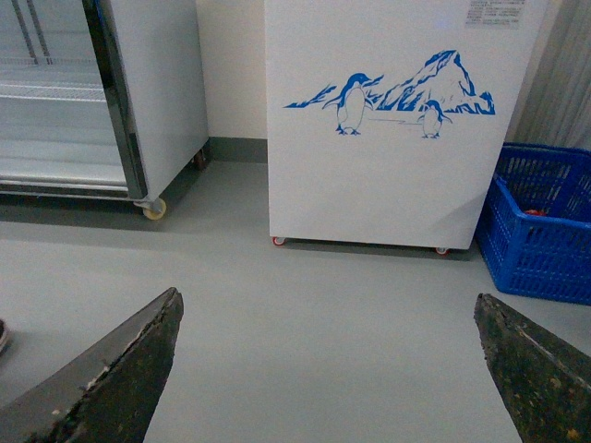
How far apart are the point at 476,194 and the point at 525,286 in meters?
0.229

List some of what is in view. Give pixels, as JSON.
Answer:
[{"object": "tall glass-door cabinet", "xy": [102, 91]}]

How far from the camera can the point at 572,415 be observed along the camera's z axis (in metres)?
0.069

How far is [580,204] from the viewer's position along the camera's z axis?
91.9 cm

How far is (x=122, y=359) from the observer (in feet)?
0.234

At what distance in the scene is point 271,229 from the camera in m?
0.912

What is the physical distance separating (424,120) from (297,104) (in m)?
0.256

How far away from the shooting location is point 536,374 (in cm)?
7.7

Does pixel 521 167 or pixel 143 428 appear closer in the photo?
pixel 143 428

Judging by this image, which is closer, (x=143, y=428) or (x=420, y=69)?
(x=143, y=428)

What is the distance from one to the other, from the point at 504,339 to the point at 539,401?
14 mm

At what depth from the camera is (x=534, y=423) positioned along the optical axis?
0.256ft

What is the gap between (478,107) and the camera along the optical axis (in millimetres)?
715

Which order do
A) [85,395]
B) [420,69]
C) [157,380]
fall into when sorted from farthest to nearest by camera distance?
1. [420,69]
2. [157,380]
3. [85,395]

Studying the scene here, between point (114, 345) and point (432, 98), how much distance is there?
2.494 feet

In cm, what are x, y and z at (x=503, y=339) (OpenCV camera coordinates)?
(4.9, 2.7, 8.7)

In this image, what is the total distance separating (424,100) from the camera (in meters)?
0.716

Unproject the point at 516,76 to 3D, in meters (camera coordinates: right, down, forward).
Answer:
(0.414, -0.283, 0.682)
